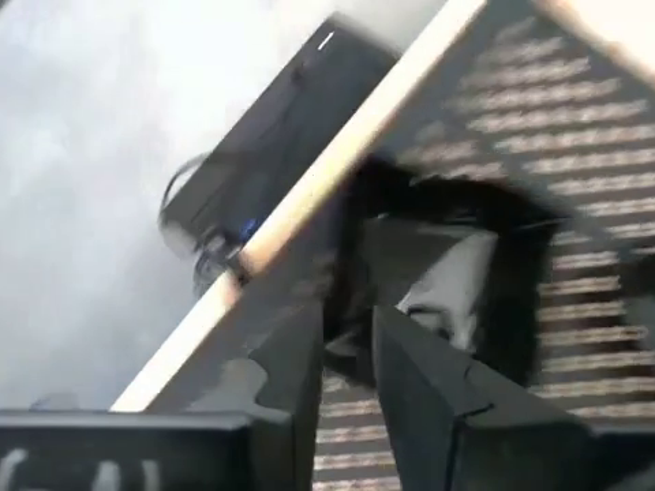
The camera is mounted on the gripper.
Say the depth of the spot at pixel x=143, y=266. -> Its depth is about 1.164 m.
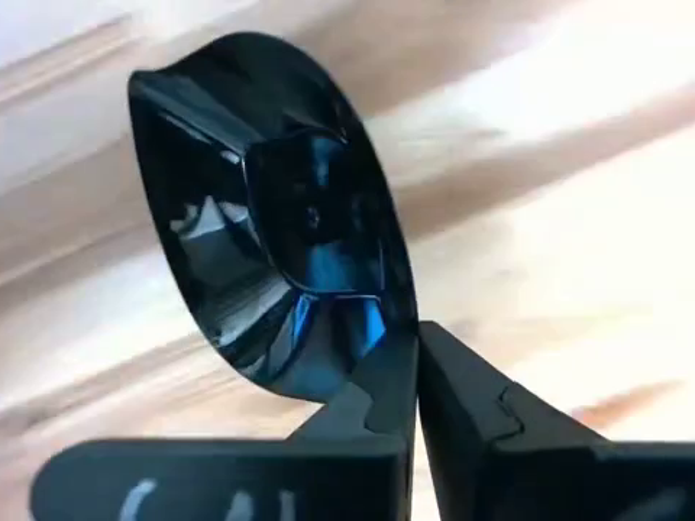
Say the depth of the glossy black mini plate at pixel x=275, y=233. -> Its depth is about 0.123 m.
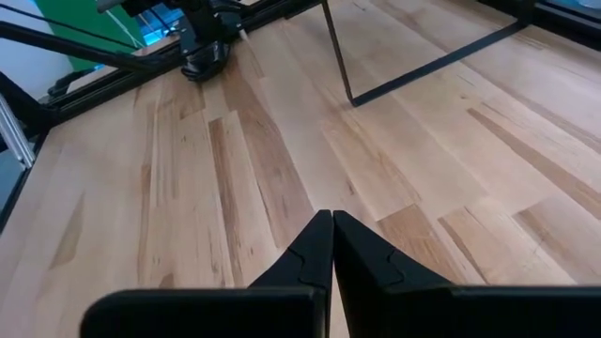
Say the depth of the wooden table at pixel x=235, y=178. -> Its depth is about 0.344 m.
